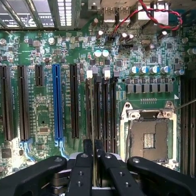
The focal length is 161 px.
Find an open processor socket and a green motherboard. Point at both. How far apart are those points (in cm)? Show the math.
Open processor socket: at (149, 135), depth ≈ 21.0 cm
Green motherboard: at (43, 118), depth ≈ 20.2 cm
Gap in the image plane ≈ 13.9 cm
Depth gap = 21.0 - 20.2 = 0.8 cm
Straight-line distance = √(gap in the image plane² + depth gap²) = √(13.9² + 0.8²) = 13.9 cm
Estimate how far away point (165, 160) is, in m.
0.211
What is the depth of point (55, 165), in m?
0.097
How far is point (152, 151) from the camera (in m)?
0.211
